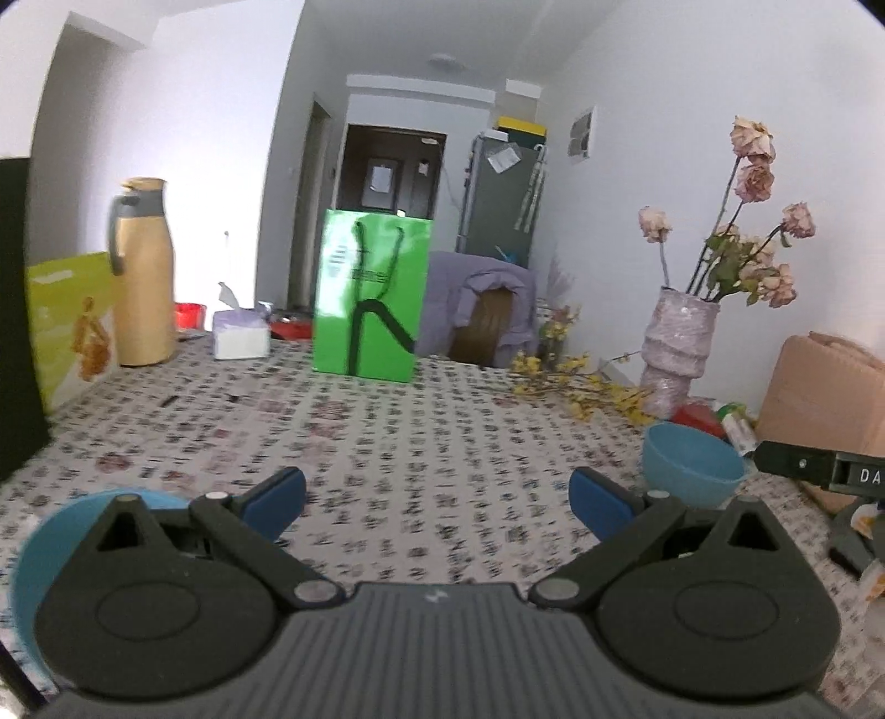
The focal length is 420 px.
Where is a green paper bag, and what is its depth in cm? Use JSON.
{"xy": [373, 258], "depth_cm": 67.4}
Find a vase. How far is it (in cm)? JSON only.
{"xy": [677, 343], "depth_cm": 69.7}
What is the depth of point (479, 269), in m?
1.429
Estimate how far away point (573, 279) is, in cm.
234.0
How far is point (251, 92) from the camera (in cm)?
234.5
